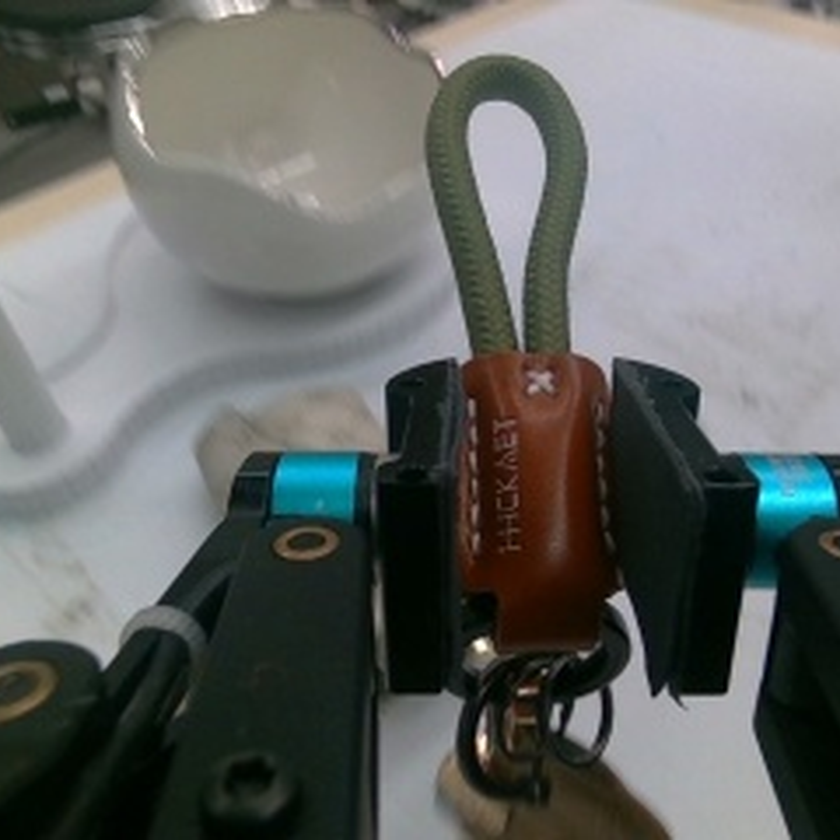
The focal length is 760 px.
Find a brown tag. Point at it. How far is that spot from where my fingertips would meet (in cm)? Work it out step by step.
Where the fingertips would meet: at (534, 470), depth ~ 11.4 cm
Brown tag: at (533, 491), depth ~ 9.9 cm
Forward = object depth - fingertip depth = 9.9 - 11.4 = -1.5 cm
Right of the fingertips ~ -0.1 cm
Down from the fingertips ~ 0.2 cm
Total distance = sqrt(forward**2 + right**2 + down**2) = sqrt((-1.5)**2 + (-0.1)**2 + 0.2**2) = 1.5 cm
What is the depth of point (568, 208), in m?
0.129
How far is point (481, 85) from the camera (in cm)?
14.1
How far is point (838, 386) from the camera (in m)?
0.308
